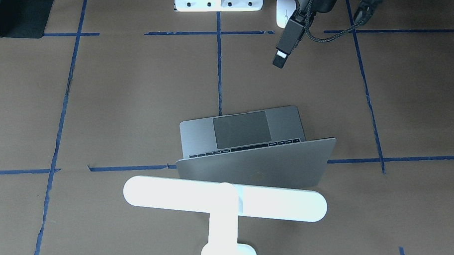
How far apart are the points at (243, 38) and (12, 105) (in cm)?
63.5
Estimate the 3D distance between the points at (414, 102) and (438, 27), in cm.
29.2
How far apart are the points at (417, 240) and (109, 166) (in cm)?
73.4
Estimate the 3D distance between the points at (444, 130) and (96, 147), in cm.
89.0
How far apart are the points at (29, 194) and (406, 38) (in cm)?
108.4
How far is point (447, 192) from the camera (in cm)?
83.3
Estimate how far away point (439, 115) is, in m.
0.920
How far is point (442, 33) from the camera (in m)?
1.031
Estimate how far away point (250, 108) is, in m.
0.902
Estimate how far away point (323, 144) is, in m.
0.655
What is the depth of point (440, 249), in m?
0.780
